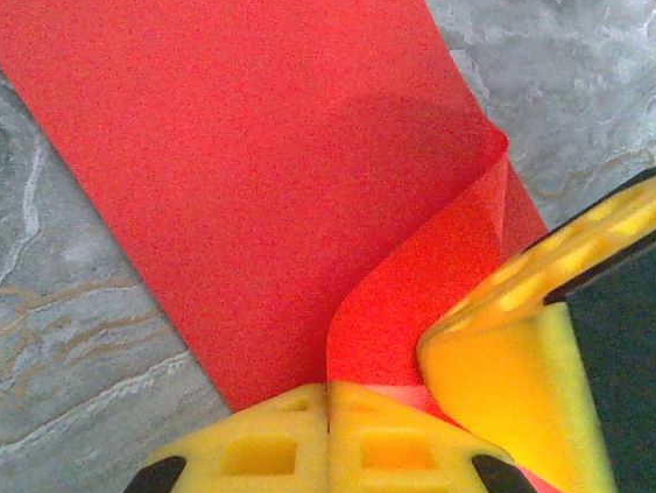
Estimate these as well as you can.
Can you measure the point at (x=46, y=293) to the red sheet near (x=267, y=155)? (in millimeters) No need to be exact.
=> 49 mm
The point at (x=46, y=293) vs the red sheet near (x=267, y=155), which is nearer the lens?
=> the point at (x=46, y=293)
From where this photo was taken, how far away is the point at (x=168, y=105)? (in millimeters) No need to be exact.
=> 90 mm
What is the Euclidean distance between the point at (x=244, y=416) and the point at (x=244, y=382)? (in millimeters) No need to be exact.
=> 14 mm
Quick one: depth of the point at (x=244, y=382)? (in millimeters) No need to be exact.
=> 90 mm
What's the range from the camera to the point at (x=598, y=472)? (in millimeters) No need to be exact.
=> 71 mm
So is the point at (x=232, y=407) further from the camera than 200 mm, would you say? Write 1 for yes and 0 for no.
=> 0
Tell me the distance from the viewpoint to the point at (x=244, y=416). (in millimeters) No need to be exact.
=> 76 mm
